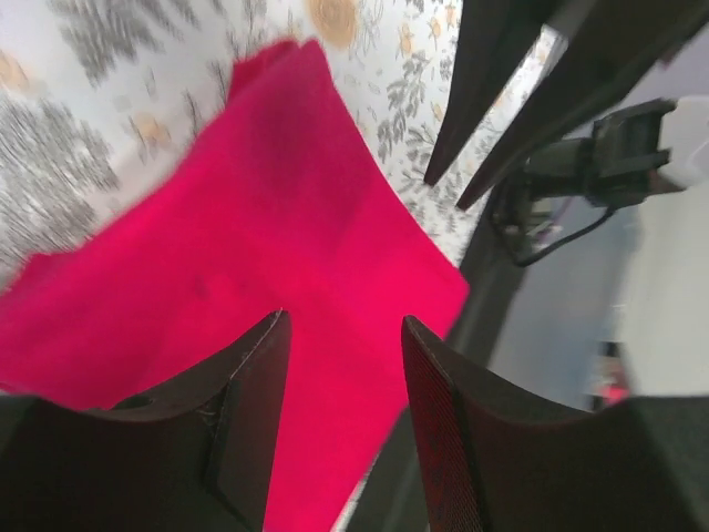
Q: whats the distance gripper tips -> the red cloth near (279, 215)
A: 9.7 cm
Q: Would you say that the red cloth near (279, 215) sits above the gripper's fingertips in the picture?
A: yes
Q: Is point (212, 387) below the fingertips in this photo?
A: yes
